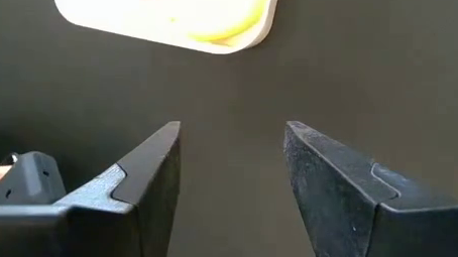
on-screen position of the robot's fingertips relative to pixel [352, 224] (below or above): above
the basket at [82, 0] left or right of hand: left
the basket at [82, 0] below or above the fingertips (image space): above
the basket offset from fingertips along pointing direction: 13 centimetres
